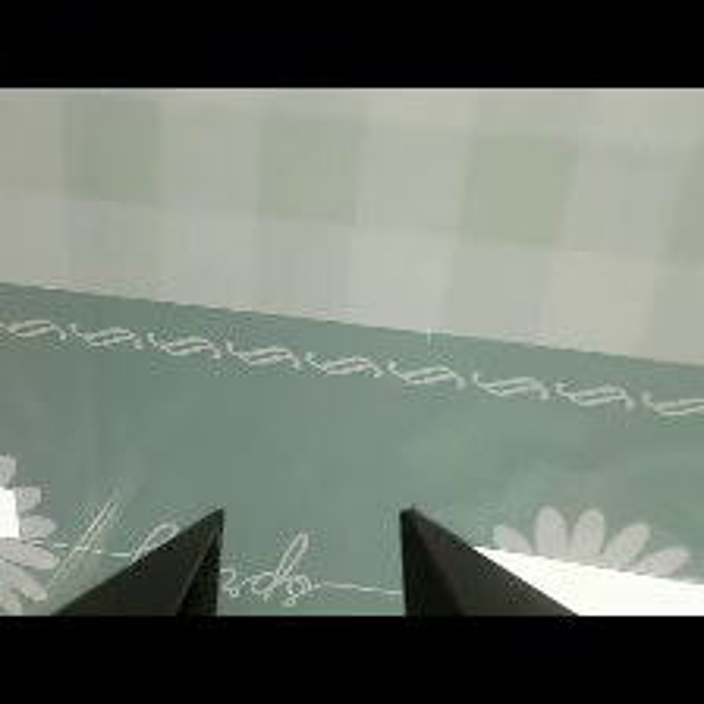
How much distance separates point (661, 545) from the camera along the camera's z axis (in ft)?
1.094

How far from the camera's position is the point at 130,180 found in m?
0.293

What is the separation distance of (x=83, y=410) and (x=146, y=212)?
0.099 meters

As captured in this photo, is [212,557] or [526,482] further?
[526,482]

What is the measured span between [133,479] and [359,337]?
0.428 ft

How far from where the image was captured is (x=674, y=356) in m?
0.299

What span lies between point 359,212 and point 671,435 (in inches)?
6.52

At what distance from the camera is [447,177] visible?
28.0cm

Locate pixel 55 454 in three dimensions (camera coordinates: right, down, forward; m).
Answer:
(-0.121, 0.030, 0.347)

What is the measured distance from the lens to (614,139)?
0.886 ft

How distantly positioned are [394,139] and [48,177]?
14.1 centimetres

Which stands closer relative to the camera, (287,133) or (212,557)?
(212,557)

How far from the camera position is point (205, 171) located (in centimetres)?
28.8

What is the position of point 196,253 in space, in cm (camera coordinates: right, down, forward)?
(-4.6, -5.8, 30.2)

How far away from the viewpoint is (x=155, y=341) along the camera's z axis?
0.320 meters

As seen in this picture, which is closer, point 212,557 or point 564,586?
point 212,557

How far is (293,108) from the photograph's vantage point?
0.906ft

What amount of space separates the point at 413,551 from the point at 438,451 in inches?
6.03

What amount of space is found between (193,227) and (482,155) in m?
0.118

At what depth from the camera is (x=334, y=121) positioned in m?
0.276

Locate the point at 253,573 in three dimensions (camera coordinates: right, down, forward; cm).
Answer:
(-2.6, 9.1, 36.1)
